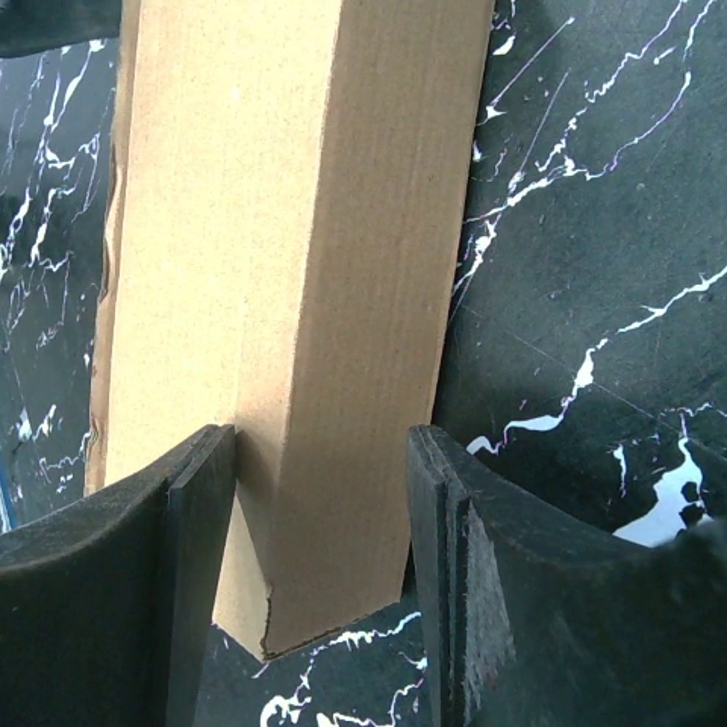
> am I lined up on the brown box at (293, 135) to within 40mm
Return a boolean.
false
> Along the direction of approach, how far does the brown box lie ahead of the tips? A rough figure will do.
around 40mm
